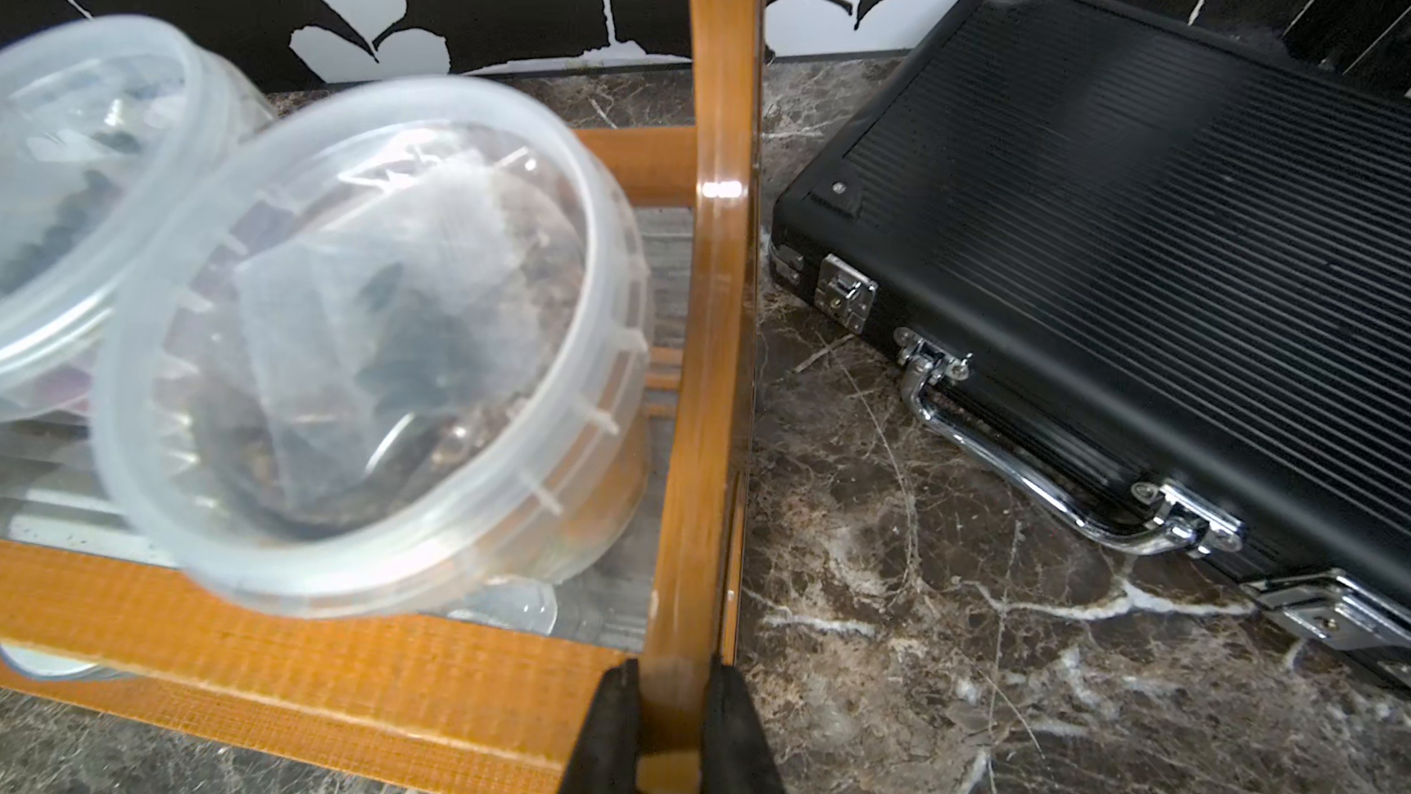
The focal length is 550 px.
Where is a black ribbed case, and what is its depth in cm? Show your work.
Pixel: (1143, 266)
Edge pixels: (1077, 531), (1305, 65)
Apparent size = sqrt((1305 - 1077)^2 + (531 - 65)^2) = 519 px
Physical size: about 22.1 cm
Depth = focal length * physical size / apparent size = 550 * 22.1 / 519 = 23.4 cm
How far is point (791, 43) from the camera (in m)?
0.398
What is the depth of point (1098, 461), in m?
0.222
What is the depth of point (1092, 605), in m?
0.231
